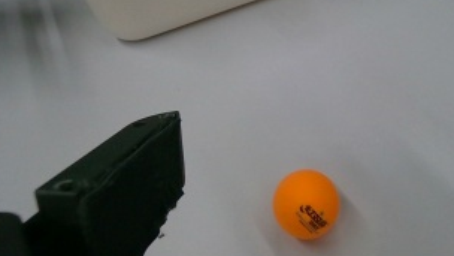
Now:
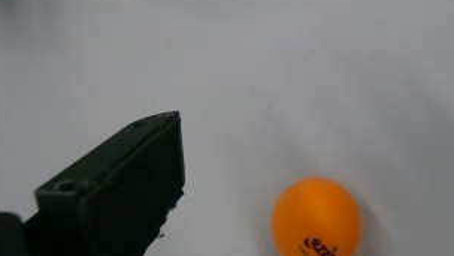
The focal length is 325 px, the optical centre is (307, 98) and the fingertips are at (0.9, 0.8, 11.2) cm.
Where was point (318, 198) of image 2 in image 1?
[308, 180]
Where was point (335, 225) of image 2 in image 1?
[321, 197]
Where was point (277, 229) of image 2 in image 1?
[278, 206]
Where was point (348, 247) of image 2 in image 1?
[331, 215]
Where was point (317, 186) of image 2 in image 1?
[307, 173]
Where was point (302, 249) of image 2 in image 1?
[298, 214]
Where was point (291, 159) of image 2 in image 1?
[284, 166]
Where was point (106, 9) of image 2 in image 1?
[122, 61]
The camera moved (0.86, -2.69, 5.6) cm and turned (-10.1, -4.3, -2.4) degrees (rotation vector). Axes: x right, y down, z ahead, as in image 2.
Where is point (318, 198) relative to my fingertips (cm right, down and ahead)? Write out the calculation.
Same point in image 1: (308, 180)
Lens distortion: small
Corrected for the turn = (308, 180) rotated by (10.1, 4.3, 2.4) degrees = (330, 122)
Parallax in y = 122 - 198 = -76 px
Pixels from centre = 122 - 98 = 24 px
Depth = (focal length × move down - pixels from centre × move ahead) / parallax = (325 × (-2.69) - 24 × 5.6) / (-76) = (-874.25 - 134.4) / (-76) = -1008.65 / (-76) = 13.3 cm
Right of the camera = (x - centre x) × depth / focal length = (318 - 307) × 13.3 / 325 = 0.5 cm
Down from the camera = (y - centre y) × depth / focal length = (198 - 98) × 13.3 / 325 = 4.1 cm
Offset = (right, down, depth) - fingertips = (0.5, 4.1, 13.3) - (0.9, 0.8, 11.2) = (-0.4, 3.3, 2.1) cm
Would the fingertips close on that exact spot? no
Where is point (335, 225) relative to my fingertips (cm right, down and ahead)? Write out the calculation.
Same point in image 1: (321, 197)
Lens distortion: small
Corrected for the turn = (321, 197) rotated by (10.1, 4.3, 2.4) degrees = (342, 138)
Parallax in y = 138 - 225 = -87 px
Pixels from centre = 138 - 98 = 40 px
Depth = (focal length × move down - pixels from centre × move ahead) / parallax = (325 × (-2.69) - 40 × 5.6) / (-87) = (-874.25 - 224) / (-87) = -1098.25 / (-87) = 12.6 cm
Right of the camera = (x - centre x) × depth / focal length = (335 - 307) × 12.6 / 325 = 1.1 cm
Down from the camera = (y - centre y) × depth / focal length = (225 - 98) × 12.6 / 325 = 4.9 cm
Offset = (right, down, depth) - fingertips = (1.1, 4.9, 12.6) - (0.9, 0.8, 11.2) = (0.2, 4.1, 1.4) cm
Would the fingertips close on that exact spot? no
